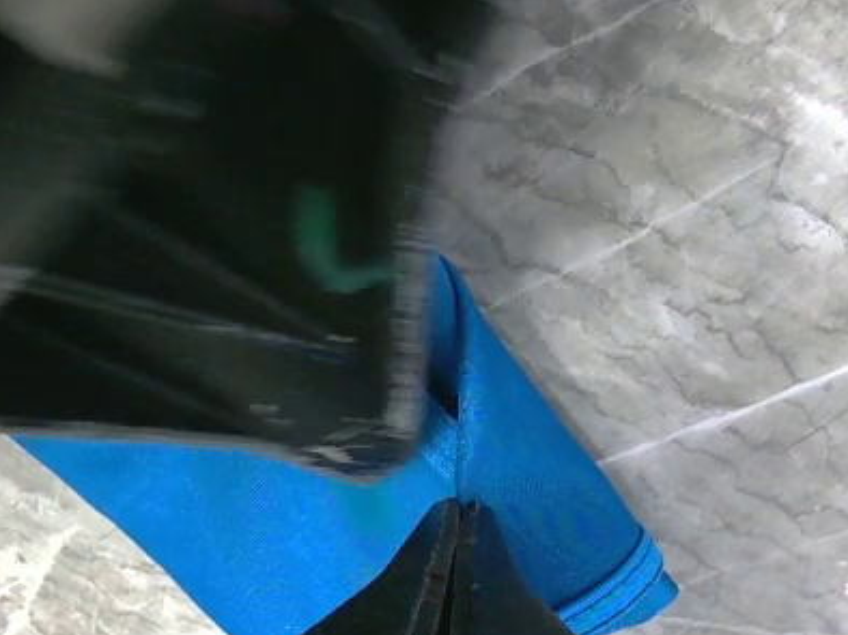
What left-right shift would put the TCP in line with the blue cloth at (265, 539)? Use inches.

1.6 left

What's the range from the camera to the blue cloth? Use inches.

6.7

